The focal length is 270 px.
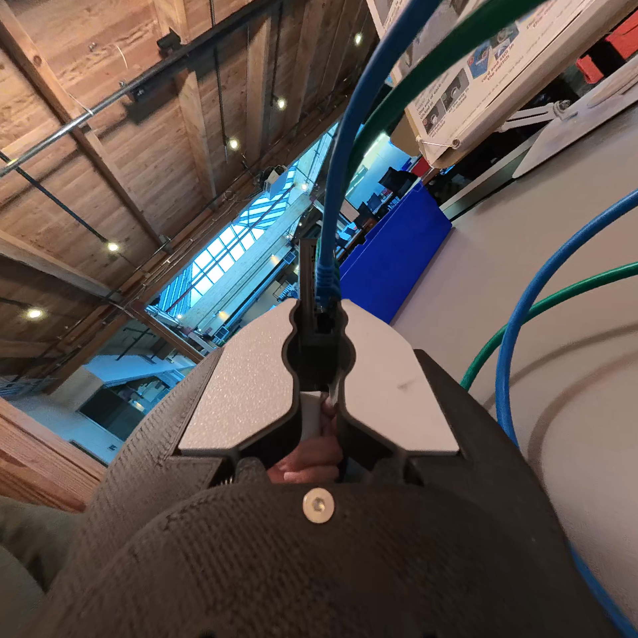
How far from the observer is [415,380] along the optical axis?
0.082 meters

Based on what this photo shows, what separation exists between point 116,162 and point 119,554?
4.348 m

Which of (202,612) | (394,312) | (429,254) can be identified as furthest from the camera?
(429,254)

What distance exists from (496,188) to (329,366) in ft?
1.590

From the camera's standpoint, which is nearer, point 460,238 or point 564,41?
point 564,41

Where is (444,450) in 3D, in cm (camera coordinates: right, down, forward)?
(3.0, 3.1, 6.4)

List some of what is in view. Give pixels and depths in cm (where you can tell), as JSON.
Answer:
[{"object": "green cord", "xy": [557, 298]}, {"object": "blue bin", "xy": [390, 259], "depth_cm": 42.7}, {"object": "blue cord", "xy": [517, 328]}, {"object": "board", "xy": [483, 86], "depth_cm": 32.4}, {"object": "switch", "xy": [306, 272], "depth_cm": 15.0}]

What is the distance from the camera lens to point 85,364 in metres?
4.819

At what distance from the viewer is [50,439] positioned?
68.4 cm

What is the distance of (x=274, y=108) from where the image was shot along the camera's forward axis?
4933 millimetres

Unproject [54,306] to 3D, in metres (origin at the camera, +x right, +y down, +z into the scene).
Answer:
(-3.870, -0.178, 3.919)

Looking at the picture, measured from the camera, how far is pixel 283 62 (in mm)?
4328

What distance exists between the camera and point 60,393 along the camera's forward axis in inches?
178.06

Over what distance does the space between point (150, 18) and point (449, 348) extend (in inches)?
151.78

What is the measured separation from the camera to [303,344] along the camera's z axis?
132 millimetres

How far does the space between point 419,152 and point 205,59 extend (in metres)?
3.069

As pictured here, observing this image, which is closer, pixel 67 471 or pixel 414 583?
pixel 414 583

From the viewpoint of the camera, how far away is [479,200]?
481mm
